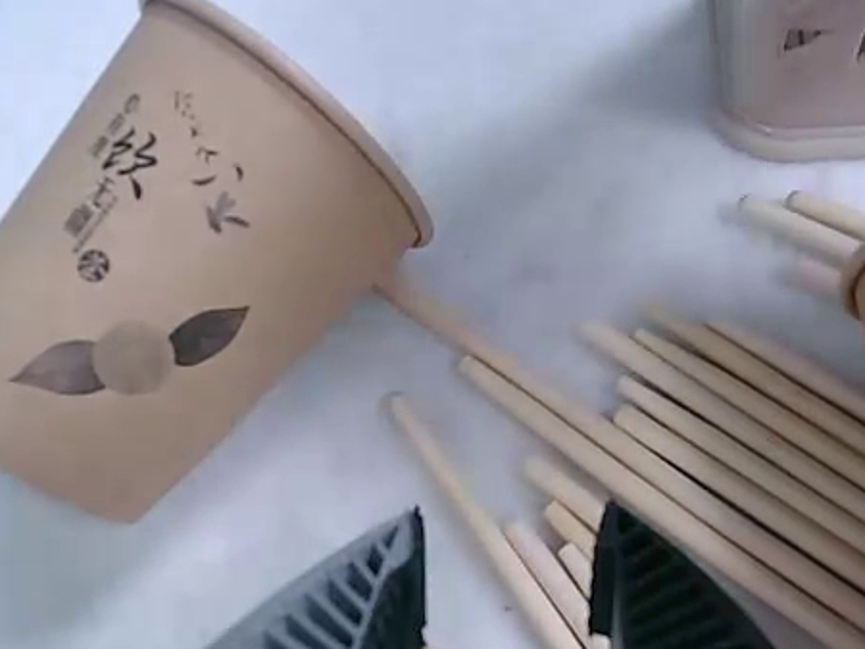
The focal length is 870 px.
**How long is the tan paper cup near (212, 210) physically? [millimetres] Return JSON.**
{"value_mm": 77}

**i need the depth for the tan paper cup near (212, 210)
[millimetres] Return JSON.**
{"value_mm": 136}

